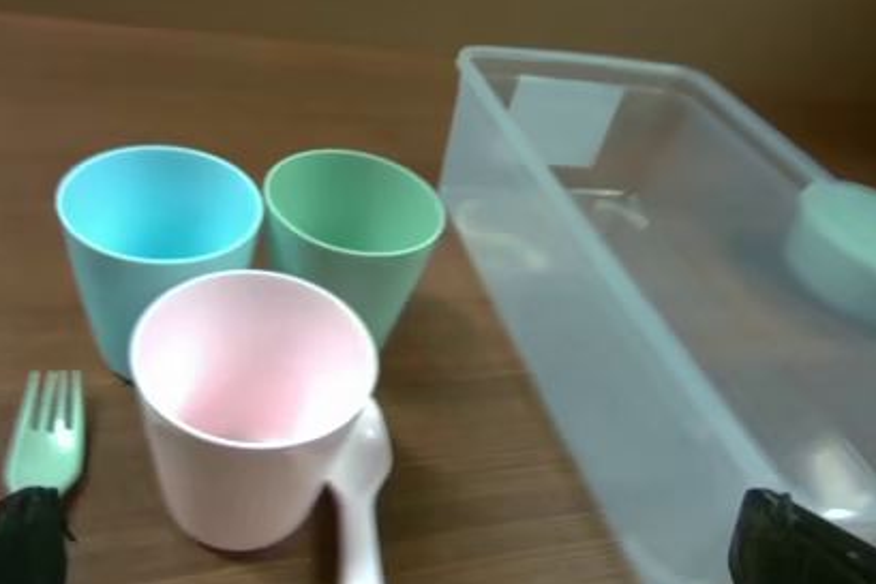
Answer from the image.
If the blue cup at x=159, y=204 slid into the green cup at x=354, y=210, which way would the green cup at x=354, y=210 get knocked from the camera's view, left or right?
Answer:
right
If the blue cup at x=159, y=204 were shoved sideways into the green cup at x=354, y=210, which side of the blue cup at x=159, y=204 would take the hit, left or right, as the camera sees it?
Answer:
right
